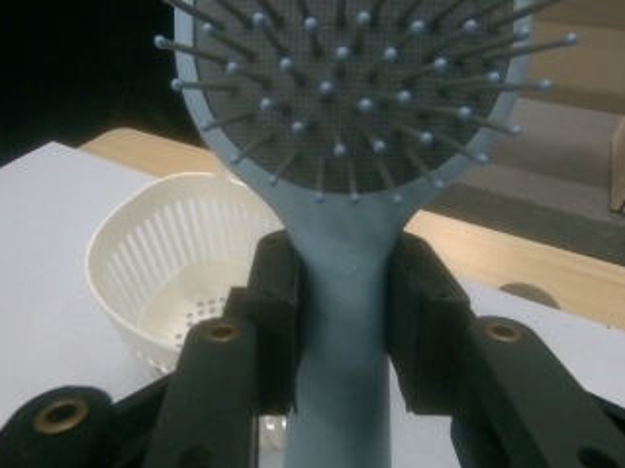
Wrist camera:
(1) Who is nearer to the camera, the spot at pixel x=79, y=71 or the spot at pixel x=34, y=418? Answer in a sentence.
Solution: The nearer one is the spot at pixel x=34, y=418.
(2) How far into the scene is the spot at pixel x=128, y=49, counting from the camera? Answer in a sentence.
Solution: It's 131.8 cm away.
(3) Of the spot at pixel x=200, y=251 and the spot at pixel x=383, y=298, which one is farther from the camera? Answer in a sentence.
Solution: The spot at pixel x=200, y=251 is the farther one.
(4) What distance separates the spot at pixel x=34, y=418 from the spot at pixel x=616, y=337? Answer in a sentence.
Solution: My estimate is 35.1 cm.
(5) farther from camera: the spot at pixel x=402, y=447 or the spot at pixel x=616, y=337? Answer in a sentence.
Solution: The spot at pixel x=616, y=337 is the farther one.
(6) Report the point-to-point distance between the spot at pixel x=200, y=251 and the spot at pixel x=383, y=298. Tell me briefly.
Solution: Roughly 23.3 cm.
